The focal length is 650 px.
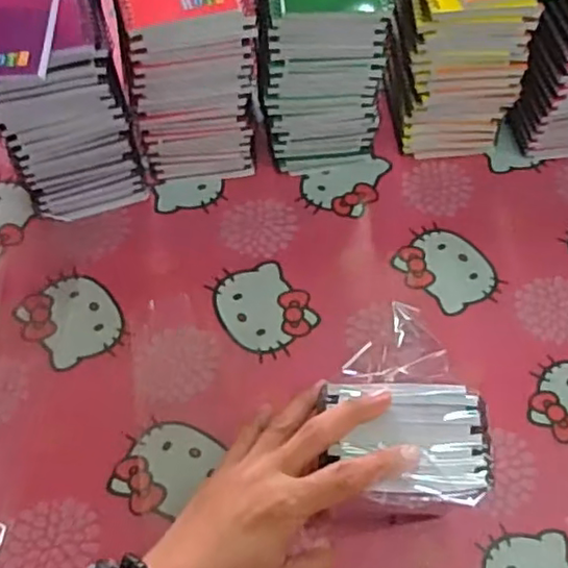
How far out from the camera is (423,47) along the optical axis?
0.505 metres

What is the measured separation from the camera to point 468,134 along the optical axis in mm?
601

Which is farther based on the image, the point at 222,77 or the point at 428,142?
the point at 428,142

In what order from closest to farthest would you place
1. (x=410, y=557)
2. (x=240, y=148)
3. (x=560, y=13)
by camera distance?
(x=410, y=557) → (x=560, y=13) → (x=240, y=148)

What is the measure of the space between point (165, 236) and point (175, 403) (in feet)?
0.509

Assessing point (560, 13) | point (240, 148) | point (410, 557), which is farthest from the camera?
point (240, 148)

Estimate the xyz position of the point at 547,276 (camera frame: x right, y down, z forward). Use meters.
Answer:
(0.232, -0.007, 0.553)

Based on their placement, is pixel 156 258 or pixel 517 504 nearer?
pixel 517 504

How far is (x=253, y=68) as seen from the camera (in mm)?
505

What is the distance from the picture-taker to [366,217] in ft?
1.931

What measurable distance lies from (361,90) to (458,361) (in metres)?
0.239

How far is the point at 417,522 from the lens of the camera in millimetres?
465

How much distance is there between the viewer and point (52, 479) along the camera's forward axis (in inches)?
19.38

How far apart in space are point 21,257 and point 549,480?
0.467 m

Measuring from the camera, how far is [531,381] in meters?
0.509

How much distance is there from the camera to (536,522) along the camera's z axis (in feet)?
1.499

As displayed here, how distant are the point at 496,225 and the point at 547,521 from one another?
0.842 feet

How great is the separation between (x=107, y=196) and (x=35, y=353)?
0.494 feet

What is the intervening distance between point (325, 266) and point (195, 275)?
113mm

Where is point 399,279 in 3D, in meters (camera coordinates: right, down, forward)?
(0.102, -0.004, 0.559)

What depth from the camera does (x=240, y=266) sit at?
22.44 inches

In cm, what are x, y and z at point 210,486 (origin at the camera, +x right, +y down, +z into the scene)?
(-4.0, 11.3, 37.1)
